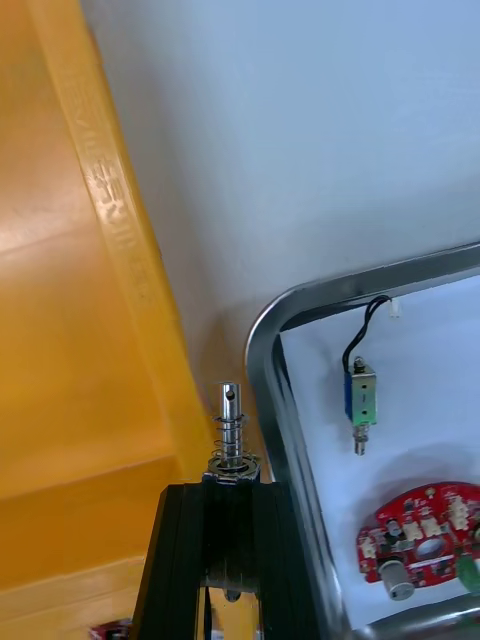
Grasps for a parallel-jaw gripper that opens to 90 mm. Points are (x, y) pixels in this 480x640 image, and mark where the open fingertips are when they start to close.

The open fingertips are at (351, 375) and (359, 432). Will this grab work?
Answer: No

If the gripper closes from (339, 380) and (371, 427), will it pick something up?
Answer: No

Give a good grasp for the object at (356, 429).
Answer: [[324, 406], [386, 402]]

